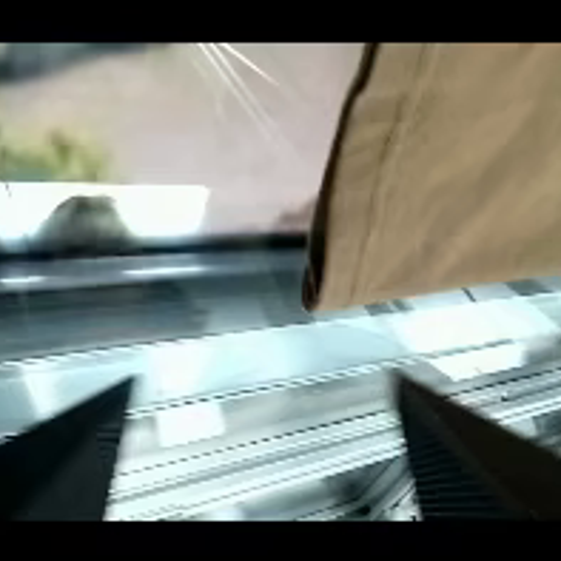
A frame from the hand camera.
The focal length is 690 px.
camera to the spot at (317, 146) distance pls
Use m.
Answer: The spot at (317, 146) sits 0.220 metres from the camera.
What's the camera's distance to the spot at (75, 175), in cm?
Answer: From the lens, the spot at (75, 175) is about 18.6 centimetres away.
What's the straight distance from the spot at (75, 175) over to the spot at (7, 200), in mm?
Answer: The Euclidean distance from the spot at (75, 175) to the spot at (7, 200) measures 19 millimetres.
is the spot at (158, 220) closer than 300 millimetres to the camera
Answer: yes
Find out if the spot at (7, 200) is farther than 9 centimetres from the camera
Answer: yes
